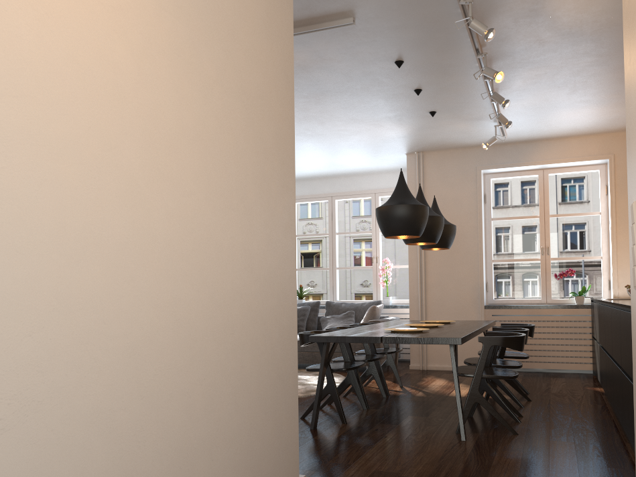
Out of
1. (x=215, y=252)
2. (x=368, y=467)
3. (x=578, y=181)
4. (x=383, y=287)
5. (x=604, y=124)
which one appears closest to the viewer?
(x=215, y=252)

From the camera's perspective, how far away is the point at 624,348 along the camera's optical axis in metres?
3.66

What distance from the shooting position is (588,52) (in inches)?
181

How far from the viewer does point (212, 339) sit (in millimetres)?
1984

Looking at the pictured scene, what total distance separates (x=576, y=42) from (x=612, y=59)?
0.53 meters

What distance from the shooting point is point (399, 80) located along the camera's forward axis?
515 cm

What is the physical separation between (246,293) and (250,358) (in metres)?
0.25

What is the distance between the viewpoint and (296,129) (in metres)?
6.60

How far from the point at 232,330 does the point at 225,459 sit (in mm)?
447

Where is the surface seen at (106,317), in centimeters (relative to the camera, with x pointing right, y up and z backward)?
(-55, -20, -153)

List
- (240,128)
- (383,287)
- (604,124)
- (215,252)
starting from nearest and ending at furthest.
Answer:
(215,252) < (240,128) < (604,124) < (383,287)

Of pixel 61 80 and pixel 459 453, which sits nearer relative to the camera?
pixel 61 80

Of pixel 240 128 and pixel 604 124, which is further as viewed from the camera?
pixel 604 124

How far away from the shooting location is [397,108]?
19.4 feet

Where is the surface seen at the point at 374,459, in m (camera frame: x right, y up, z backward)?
(0.33, -1.30, -3.40)

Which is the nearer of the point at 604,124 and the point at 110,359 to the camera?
the point at 110,359

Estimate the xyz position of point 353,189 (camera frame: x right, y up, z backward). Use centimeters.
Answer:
(54, 73, -902)

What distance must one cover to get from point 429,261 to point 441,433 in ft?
12.2

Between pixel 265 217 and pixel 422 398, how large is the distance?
3.58 metres

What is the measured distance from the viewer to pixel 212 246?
6.63 ft

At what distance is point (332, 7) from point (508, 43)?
1.42m

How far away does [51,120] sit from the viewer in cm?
140

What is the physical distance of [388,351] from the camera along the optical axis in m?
5.75
